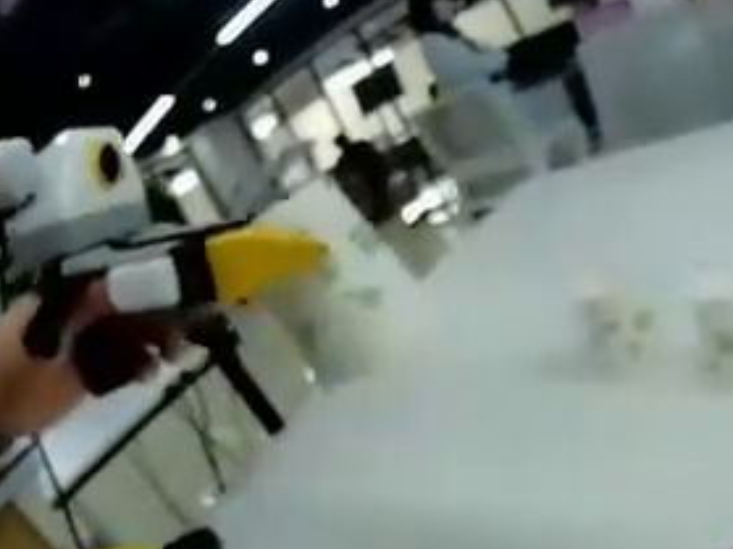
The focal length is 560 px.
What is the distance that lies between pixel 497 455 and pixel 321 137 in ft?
18.388

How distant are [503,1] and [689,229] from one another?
208.78 inches

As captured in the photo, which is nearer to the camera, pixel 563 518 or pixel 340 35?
pixel 563 518

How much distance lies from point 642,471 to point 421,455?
0.713 feet

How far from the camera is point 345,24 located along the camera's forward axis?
5.471 meters

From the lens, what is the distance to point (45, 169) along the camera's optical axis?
0.815 feet

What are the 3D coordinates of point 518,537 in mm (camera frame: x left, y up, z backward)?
(-100, -178, -337)

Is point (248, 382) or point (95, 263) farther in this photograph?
point (248, 382)

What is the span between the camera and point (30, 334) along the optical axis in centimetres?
22.3

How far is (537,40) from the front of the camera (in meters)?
4.825

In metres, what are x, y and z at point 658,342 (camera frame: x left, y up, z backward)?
(-0.257, -0.059, -0.445)

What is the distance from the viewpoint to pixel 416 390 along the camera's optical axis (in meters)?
0.618

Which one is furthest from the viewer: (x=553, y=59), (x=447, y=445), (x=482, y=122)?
(x=553, y=59)

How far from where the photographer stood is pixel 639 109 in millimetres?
1050

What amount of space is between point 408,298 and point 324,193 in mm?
60

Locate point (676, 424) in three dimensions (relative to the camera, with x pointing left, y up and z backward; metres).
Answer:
(-0.220, -0.106, -0.345)

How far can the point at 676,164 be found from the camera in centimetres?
85.2

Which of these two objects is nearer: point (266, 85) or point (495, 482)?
point (495, 482)

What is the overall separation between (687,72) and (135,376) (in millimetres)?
1125

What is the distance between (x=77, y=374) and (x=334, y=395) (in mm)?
464

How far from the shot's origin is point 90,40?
3.773 m

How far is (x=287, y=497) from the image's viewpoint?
547 mm

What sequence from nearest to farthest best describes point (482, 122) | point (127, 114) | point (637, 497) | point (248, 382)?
point (637, 497), point (248, 382), point (482, 122), point (127, 114)
